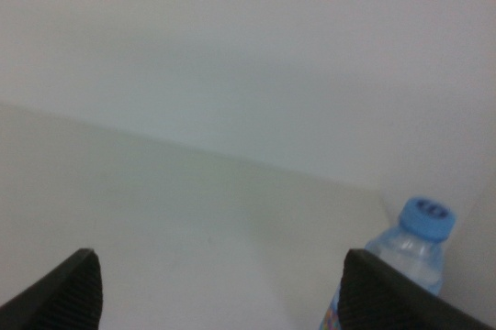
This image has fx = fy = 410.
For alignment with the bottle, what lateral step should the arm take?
4.8 inches right.
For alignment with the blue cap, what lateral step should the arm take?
5.0 inches right.
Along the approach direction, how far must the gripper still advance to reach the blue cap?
Roughly 4.7 inches ahead of the tips.
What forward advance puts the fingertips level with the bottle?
About 5.1 inches along the axis.
